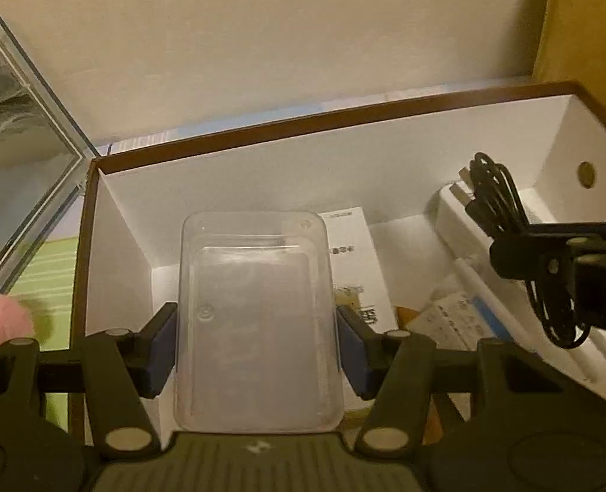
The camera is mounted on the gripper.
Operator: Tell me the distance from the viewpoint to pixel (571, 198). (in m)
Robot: Roughly 0.305 metres.
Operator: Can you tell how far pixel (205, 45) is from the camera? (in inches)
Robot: Roughly 14.0 inches.
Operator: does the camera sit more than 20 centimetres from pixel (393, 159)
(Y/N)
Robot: Y.
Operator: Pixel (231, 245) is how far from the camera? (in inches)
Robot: Roughly 6.1 inches.
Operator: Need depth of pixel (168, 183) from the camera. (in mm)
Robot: Roughly 251 millimetres.
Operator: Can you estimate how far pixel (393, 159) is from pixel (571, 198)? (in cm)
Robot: Roughly 16.2 centimetres.
